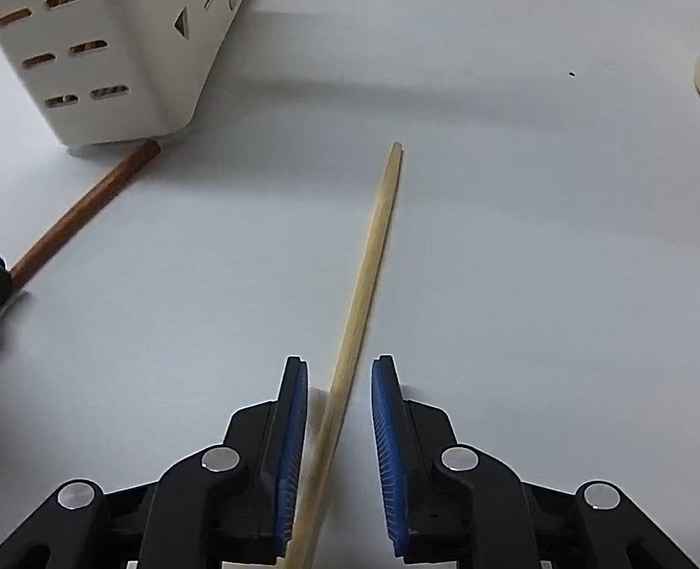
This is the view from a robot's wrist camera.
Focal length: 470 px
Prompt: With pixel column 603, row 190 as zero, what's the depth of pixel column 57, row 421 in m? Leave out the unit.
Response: -0.028

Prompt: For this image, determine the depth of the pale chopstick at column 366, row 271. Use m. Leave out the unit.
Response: 0.158

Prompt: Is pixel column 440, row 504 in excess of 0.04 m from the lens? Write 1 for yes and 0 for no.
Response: 1

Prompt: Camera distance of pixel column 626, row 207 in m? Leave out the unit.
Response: 0.163

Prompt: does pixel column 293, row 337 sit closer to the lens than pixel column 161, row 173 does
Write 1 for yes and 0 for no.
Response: 1

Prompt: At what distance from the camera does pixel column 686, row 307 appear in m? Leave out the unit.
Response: 0.141

